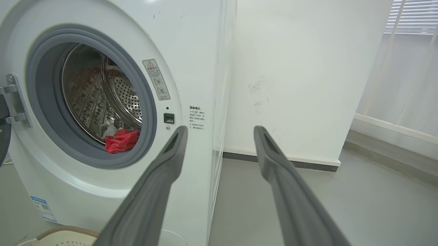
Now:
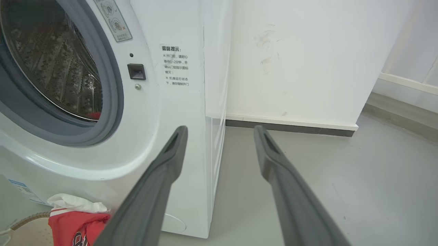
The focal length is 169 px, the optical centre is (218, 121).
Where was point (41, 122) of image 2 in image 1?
[80, 148]
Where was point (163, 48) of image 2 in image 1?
[190, 107]
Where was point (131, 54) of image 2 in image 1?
[167, 107]
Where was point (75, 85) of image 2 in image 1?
[99, 117]
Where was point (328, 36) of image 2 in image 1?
[307, 87]
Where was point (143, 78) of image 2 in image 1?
[172, 122]
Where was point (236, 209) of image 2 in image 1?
[230, 234]
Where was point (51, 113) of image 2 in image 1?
[85, 141]
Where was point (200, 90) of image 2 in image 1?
[210, 132]
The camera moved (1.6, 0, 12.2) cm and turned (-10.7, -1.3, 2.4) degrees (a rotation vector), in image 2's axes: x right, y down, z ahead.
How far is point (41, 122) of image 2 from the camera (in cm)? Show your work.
In image 1: (80, 148)
Lens distortion: too large to triangulate
Depth by eye ~ 35.4 cm
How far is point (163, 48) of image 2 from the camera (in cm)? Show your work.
In image 1: (190, 107)
Lens distortion: small
Corrected for the turn = (190, 107) rotated by (10.7, 1.3, -2.4) degrees = (192, 76)
Parallax in x = 192 - 163 = 29 px
Pixels from centre = 192 - 218 = -26 px
Depth = (focal length * move right - pixels from centre * move ahead) / parallax = (169 * 1.6 - (-26) * 12.2) / 29 = (270.4 - (-317.2)) / 29 = 587.6 / 29 = 20.3 cm
